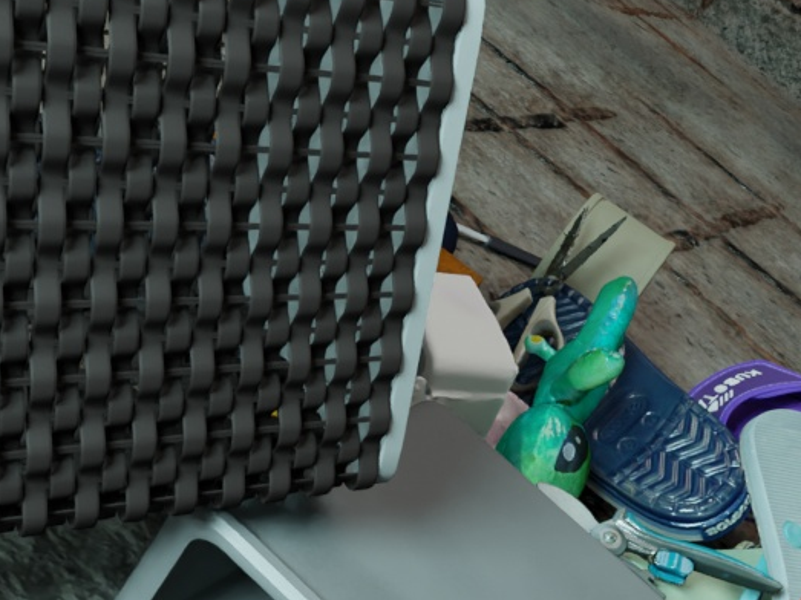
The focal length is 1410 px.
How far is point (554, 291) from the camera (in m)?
0.958
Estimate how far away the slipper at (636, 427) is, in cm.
96.0
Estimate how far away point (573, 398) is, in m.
0.804
